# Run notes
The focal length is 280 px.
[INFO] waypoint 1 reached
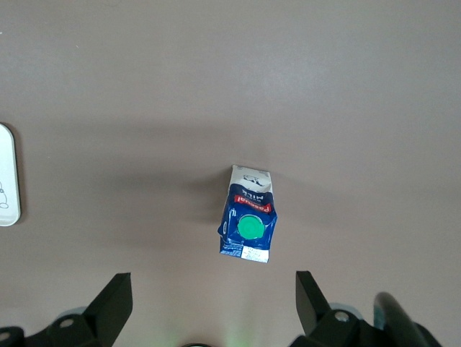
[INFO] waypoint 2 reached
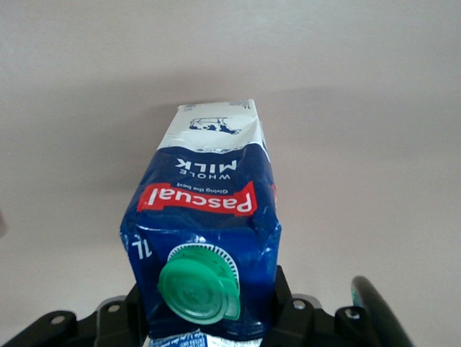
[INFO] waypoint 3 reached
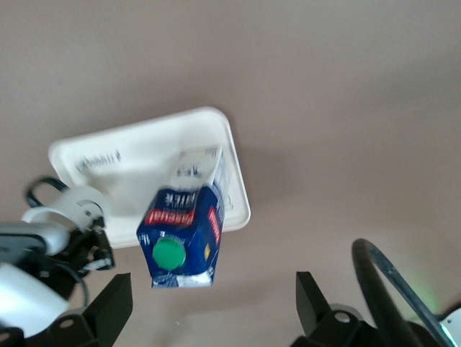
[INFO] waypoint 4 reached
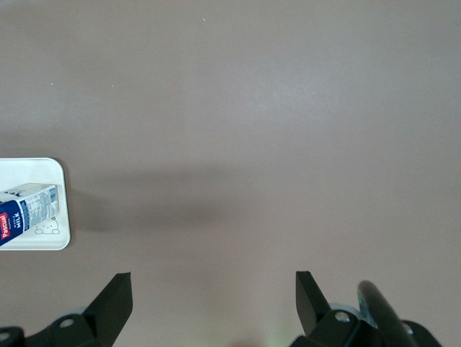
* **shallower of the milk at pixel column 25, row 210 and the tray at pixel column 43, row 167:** milk
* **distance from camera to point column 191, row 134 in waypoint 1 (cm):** 54.7
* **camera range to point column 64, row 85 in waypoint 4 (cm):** 60.5
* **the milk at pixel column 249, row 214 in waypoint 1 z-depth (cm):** 38.3
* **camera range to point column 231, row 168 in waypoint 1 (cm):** 56.5
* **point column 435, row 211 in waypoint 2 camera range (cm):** 49.1
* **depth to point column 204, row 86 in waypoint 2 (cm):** 39.2
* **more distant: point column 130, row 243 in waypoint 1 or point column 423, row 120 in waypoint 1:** point column 130, row 243 in waypoint 1
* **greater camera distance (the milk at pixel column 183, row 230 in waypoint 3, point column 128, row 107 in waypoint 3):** point column 128, row 107 in waypoint 3
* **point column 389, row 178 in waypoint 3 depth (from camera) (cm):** 45.7
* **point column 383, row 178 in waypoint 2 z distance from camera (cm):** 46.0
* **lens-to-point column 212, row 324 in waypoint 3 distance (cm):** 65.7
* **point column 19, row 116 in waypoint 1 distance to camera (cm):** 54.1
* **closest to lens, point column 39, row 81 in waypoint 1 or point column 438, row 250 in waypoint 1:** point column 39, row 81 in waypoint 1
